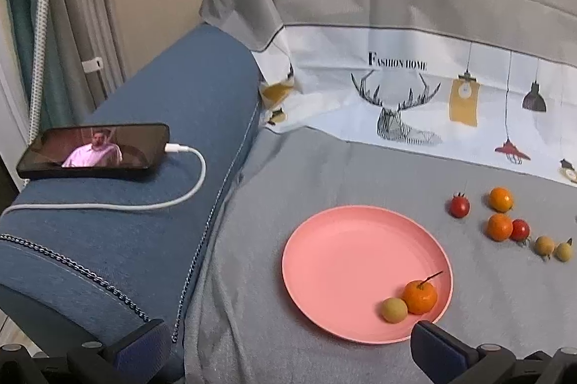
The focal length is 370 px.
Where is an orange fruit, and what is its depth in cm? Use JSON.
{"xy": [420, 295], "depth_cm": 37.9}
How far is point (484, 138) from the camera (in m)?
0.64
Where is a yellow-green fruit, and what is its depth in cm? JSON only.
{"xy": [392, 308], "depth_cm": 37.9}
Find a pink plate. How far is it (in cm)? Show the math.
Position in the image: (351, 257)
Edge pixels: (285, 247), (449, 301)
Apparent size = sqrt((449 - 285)^2 + (301 - 247)^2) = 173 px
Real size ≈ 19.9 cm
Depth = focal length * real size / apparent size = 370 * 19.9 / 173 = 42.6 cm
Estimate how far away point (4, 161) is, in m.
0.83
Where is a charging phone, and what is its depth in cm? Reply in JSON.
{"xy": [92, 149], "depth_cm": 32.2}
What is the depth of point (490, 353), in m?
0.09
